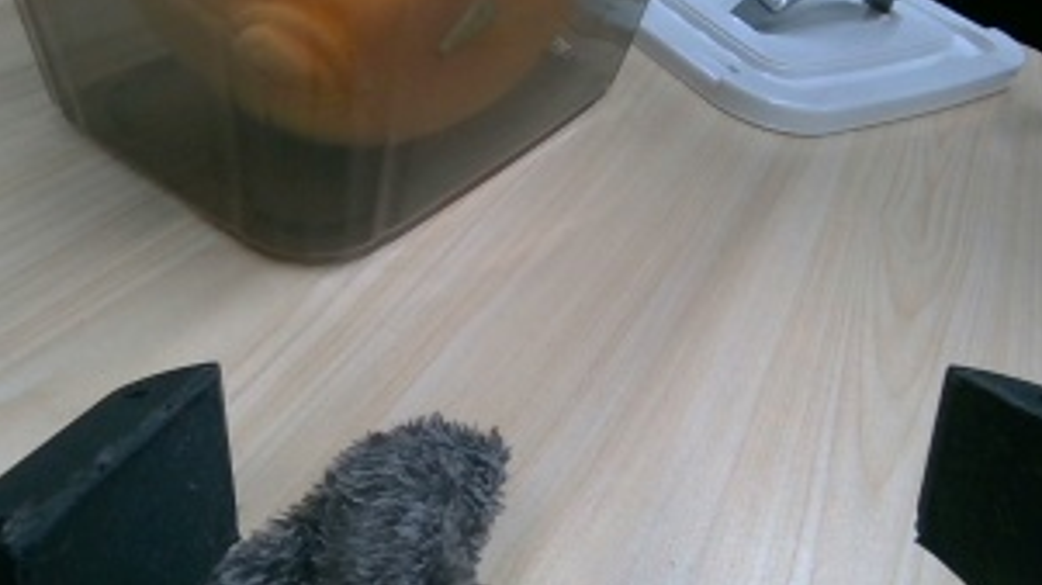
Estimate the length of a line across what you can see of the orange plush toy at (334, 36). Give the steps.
True size ≈ 11.2 cm
Edges: (160, 36), (555, 36)
Apparent size = 555 − 160 = 395 px
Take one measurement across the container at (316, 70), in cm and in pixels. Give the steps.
True size ≈ 19.0 cm
Edges: (53, 95), (600, 95)
Apparent size = 600 − 53 = 547 px
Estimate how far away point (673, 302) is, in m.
0.239
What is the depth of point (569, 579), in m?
0.167
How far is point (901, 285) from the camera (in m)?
0.270
